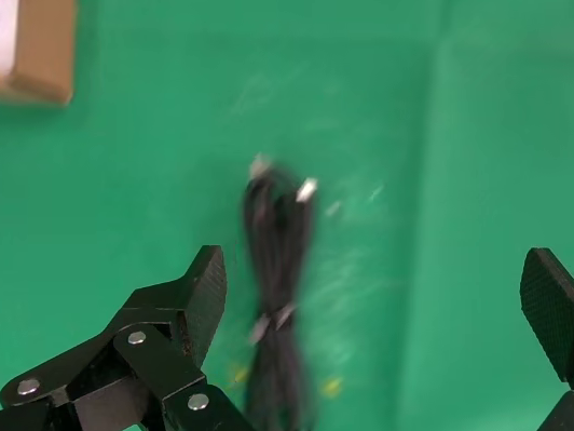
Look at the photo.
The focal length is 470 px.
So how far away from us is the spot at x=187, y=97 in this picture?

approx. 34.3 centimetres

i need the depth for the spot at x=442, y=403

approx. 30.7 centimetres

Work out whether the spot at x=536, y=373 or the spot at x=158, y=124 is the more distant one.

the spot at x=158, y=124

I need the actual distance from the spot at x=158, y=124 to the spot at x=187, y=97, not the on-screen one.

approx. 2.8 centimetres

